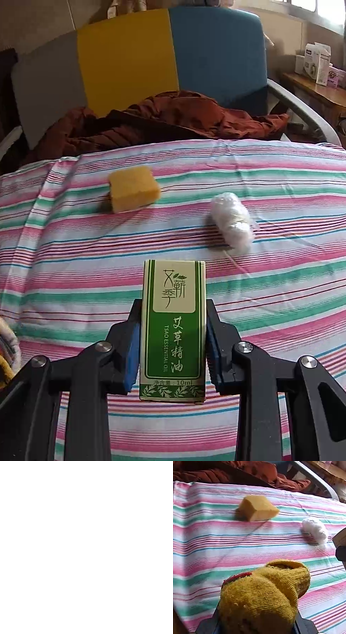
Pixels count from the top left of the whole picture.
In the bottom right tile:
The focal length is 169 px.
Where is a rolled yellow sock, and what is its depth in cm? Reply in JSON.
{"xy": [260, 612], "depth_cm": 8.5}
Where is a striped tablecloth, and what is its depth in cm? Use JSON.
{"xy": [194, 538], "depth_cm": 27.9}
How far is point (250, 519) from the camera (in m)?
0.344
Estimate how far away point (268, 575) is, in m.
0.104
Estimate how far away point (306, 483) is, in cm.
69.6
